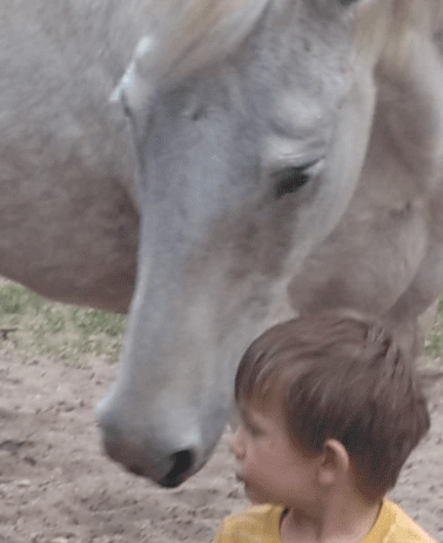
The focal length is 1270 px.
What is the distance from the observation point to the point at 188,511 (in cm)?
354

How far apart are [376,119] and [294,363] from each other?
0.72 metres

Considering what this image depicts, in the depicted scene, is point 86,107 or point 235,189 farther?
point 86,107

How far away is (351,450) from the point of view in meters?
1.51

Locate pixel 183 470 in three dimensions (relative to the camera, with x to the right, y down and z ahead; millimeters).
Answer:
(-54, 288, 1827)

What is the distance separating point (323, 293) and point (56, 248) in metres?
0.54

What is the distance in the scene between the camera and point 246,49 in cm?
173

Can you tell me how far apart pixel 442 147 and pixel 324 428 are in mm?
837

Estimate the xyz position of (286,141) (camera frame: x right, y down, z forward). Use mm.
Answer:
(88, -177, 1735)

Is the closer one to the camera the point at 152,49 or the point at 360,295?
the point at 152,49

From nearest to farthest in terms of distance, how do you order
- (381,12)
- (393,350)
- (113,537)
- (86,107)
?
(393,350), (381,12), (86,107), (113,537)

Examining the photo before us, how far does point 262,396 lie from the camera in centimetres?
152

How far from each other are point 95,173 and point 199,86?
667 mm

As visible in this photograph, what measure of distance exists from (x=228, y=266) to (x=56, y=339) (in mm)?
3273

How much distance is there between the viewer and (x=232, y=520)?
1661 mm

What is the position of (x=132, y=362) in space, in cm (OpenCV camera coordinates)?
(-13, 13, 181)

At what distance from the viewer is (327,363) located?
1.49m

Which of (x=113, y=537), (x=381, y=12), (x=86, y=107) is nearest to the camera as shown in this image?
(x=381, y=12)

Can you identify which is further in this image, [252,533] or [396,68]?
[396,68]

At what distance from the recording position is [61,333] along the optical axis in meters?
5.06

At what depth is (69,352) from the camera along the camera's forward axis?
4.85 metres

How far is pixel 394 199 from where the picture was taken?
224 cm

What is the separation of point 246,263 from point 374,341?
0.34 metres
